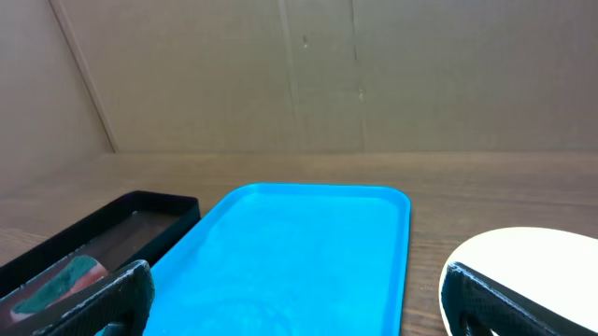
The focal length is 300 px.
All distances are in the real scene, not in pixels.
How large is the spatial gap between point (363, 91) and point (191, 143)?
1.622 ft

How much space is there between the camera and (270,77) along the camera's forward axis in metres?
0.651

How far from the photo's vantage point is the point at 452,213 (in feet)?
1.308

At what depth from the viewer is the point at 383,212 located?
42.3 centimetres

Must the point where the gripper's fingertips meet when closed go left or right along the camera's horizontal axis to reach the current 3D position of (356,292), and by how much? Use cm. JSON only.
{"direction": "right", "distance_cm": 6.2}

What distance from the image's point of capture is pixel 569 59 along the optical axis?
1.454ft

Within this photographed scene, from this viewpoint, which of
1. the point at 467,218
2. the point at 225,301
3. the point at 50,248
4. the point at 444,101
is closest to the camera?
the point at 225,301

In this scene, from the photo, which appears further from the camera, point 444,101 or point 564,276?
point 444,101

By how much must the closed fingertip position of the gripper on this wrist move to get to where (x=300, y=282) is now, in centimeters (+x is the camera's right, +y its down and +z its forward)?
(0.5, 9.3, 24.1)

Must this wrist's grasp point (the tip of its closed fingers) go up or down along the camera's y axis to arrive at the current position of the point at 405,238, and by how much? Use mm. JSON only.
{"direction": "down", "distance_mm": 47}

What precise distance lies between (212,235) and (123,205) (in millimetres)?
210

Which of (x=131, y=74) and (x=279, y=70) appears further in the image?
(x=131, y=74)

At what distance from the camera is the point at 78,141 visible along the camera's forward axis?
91.9cm

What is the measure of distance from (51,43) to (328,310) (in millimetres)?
1017

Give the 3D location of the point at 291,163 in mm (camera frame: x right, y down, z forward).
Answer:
(-11, -7, 644)

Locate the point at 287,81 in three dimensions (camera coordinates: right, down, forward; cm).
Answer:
(-1.9, -18.0, 64.1)

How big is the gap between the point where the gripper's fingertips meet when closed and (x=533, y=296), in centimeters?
26.9

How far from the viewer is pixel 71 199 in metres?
0.686

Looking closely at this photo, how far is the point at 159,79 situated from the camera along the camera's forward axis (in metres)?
0.782

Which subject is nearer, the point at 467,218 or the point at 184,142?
the point at 467,218

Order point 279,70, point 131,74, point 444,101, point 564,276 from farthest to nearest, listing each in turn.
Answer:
point 131,74 → point 279,70 → point 444,101 → point 564,276

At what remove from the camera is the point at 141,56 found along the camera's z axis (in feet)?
2.536

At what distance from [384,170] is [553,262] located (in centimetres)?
30.0

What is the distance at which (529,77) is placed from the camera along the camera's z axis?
47.1 centimetres

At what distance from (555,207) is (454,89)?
0.242m

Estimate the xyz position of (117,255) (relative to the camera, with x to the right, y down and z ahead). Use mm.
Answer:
(-264, 131, 444)

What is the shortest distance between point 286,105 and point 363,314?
18.78 inches
